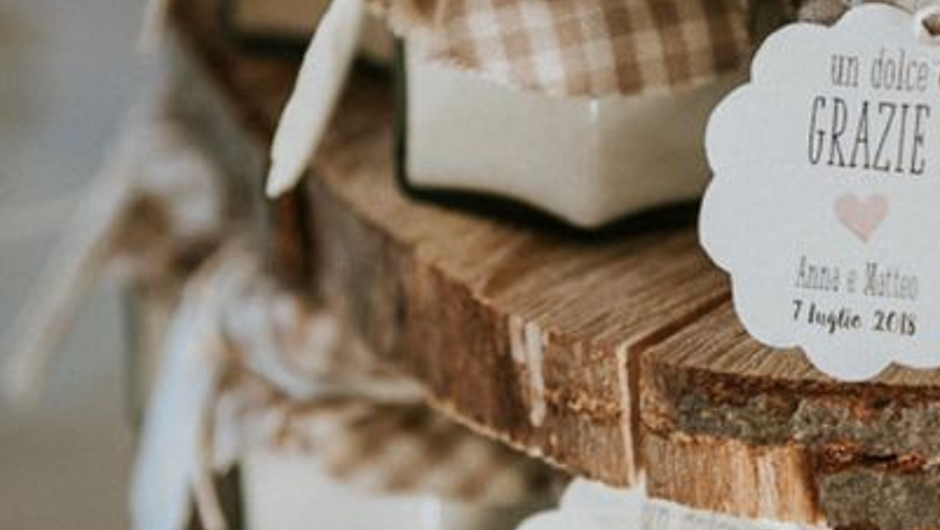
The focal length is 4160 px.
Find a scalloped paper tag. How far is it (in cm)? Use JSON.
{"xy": [868, 198], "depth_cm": 58.6}
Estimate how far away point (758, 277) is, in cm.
59.3
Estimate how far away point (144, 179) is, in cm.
81.7
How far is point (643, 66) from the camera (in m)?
0.634
